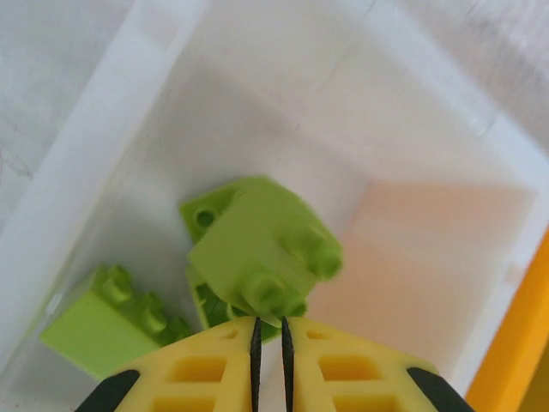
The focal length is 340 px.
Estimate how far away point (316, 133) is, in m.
0.146
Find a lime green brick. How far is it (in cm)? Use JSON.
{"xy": [109, 325], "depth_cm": 10.2}
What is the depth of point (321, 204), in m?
0.158
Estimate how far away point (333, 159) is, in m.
0.154
